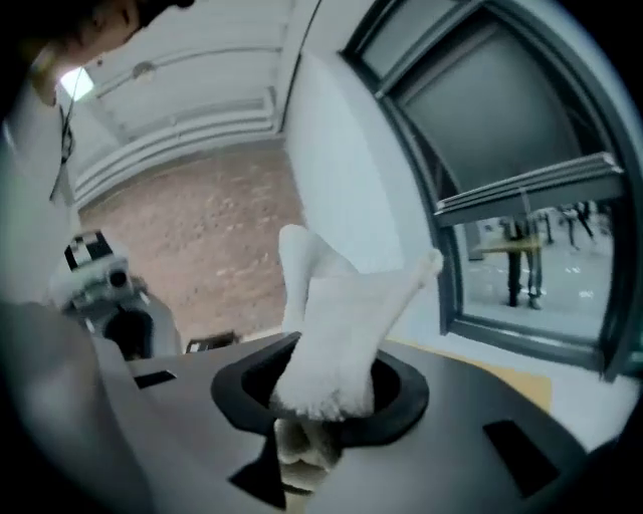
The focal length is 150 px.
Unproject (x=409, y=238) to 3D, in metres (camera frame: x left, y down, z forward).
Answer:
(-0.388, -0.077, 0.618)

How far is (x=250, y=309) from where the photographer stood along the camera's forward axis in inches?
54.46

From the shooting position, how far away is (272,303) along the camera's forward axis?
145.6 centimetres

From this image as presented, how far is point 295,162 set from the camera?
1.423 metres

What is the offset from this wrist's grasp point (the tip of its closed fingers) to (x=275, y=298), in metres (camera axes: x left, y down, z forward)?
(0.454, 0.378, 1.363)

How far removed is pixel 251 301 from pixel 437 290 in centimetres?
149.9

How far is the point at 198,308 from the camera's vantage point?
120.0cm

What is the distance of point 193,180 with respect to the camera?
4.026 feet

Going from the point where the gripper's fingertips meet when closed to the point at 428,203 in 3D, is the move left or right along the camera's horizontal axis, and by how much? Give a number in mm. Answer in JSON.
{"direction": "right", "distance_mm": 529}

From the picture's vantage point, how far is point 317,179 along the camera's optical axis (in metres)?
1.106

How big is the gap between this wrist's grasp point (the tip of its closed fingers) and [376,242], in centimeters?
68.8

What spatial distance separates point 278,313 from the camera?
1472 mm

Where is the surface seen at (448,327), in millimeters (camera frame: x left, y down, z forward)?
(-722, 410, 672)

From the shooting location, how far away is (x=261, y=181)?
1481 mm

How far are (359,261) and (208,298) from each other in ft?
4.619

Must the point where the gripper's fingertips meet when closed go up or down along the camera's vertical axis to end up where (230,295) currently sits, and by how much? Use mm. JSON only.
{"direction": "down", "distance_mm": 331}

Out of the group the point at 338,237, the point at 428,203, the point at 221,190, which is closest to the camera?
the point at 428,203

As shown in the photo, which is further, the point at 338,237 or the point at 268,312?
the point at 268,312

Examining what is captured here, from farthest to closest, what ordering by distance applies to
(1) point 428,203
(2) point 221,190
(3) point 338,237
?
(2) point 221,190, (3) point 338,237, (1) point 428,203

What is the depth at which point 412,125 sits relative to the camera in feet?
2.058

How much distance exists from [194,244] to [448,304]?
6.644 feet

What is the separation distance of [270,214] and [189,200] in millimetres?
876

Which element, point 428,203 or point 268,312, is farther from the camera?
point 268,312

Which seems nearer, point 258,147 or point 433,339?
point 433,339

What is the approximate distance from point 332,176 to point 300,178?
63.3 cm

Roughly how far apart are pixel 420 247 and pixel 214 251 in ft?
5.314

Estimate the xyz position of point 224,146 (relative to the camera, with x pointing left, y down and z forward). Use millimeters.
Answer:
(1111, -1260, 1348)
